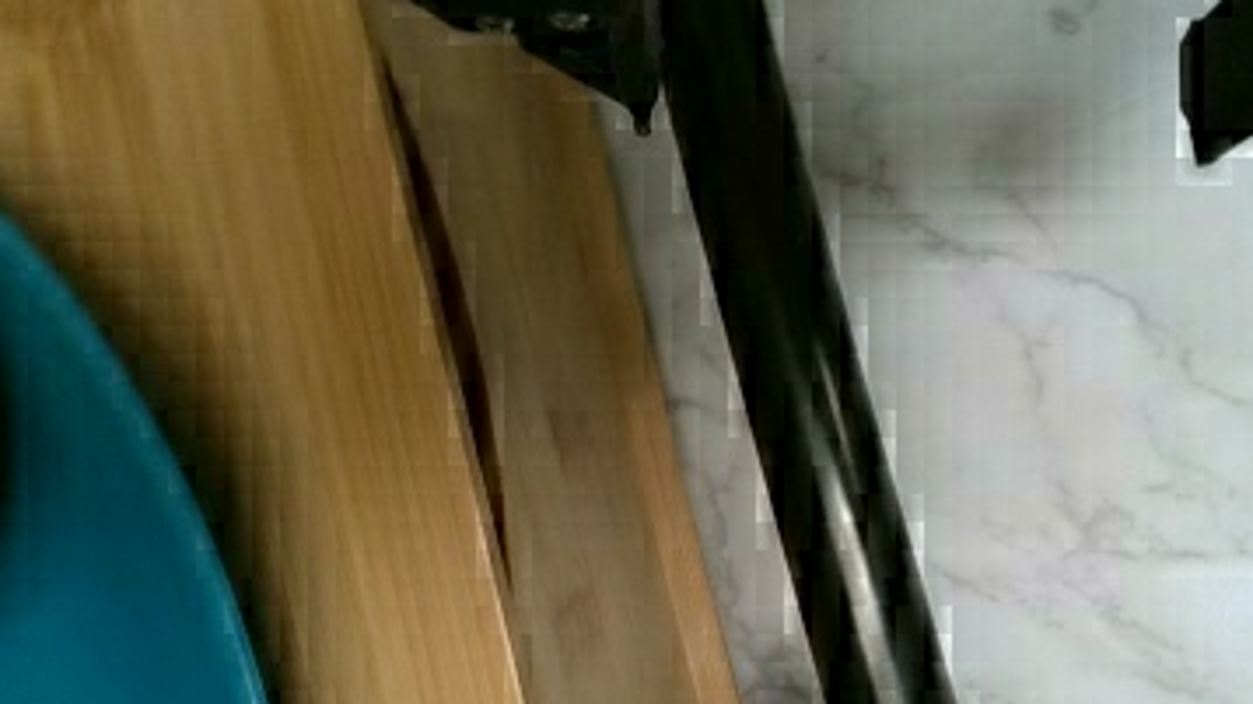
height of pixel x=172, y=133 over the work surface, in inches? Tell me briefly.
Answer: It's 5.2 inches up.
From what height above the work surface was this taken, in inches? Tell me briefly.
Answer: The camera is at 10.7 inches.
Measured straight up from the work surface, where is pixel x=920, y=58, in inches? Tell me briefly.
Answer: It's 0.0 inches up.
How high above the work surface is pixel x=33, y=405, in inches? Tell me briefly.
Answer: It's 5.7 inches up.
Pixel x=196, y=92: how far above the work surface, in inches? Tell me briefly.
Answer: It's 5.2 inches up.
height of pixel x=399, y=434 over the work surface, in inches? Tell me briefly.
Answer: It's 5.2 inches up.
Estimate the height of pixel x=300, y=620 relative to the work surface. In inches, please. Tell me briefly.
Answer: It's 5.2 inches up.
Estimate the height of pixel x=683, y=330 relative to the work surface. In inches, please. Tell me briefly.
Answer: It's 0.0 inches up.
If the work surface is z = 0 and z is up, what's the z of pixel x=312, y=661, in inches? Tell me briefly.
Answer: Its height is 5.2 inches.
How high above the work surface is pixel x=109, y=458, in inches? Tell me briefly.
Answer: It's 5.9 inches up.
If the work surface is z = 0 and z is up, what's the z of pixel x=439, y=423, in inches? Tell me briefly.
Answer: It's 5.2 inches up.
